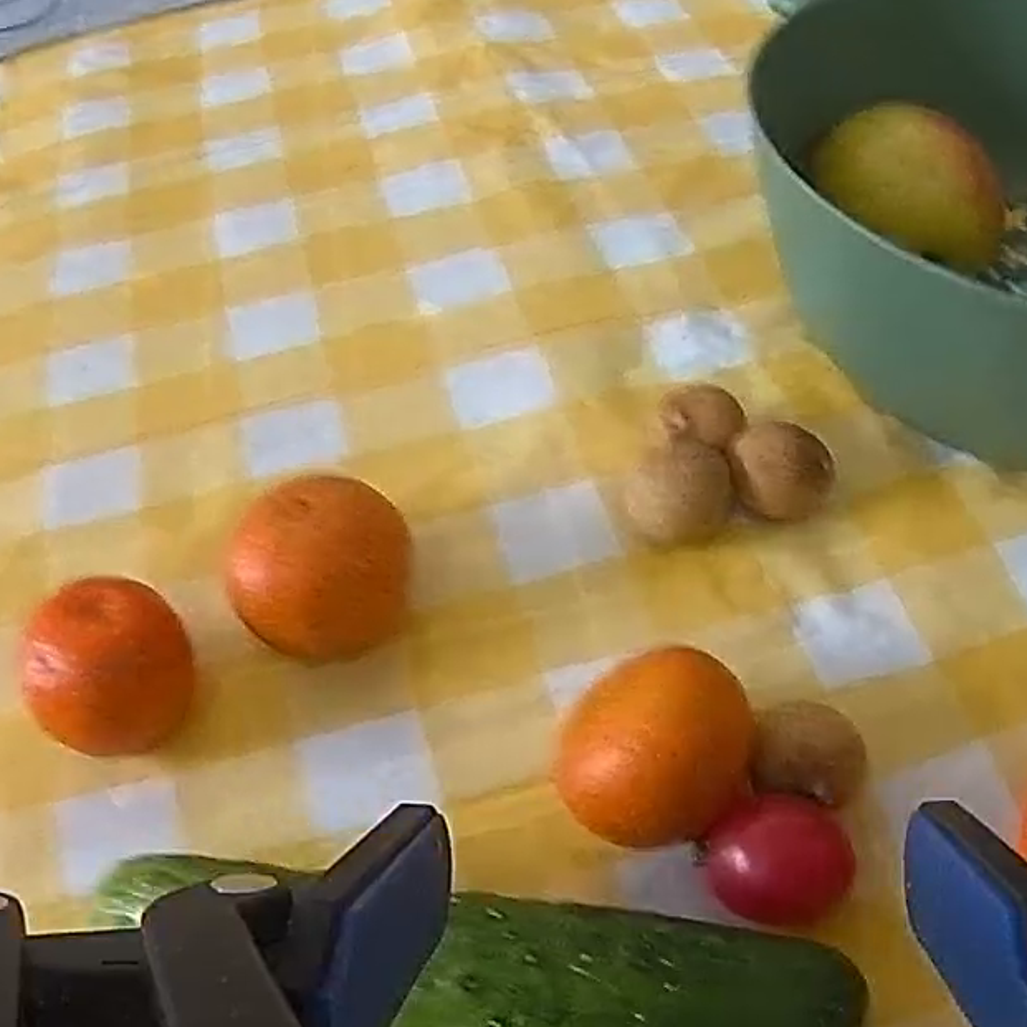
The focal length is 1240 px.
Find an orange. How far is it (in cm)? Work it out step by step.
Position in the image: (323, 546)
Opposite edges: (317, 473), (317, 660)
Apparent size = 660 - 473 = 187 px
True size ≈ 4.5 cm
Depth = focal length * true size / apparent size = 1240 * 4.5 / 187 = 29.8 cm
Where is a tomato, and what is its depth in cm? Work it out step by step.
Position in the image: (773, 860)
Opposite edges: (713, 894), (842, 829)
Apparent size = sqrt((842 - 713)^2 + (894 - 829)^2) = 144 px
True size ≈ 3.0 cm
Depth = focal length * true size / apparent size = 1240 * 3.0 / 144 = 25.8 cm
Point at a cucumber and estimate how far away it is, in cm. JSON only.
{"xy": [534, 994], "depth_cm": 21.4}
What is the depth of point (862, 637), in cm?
31.1
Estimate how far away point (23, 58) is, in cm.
50.8
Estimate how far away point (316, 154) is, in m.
0.447
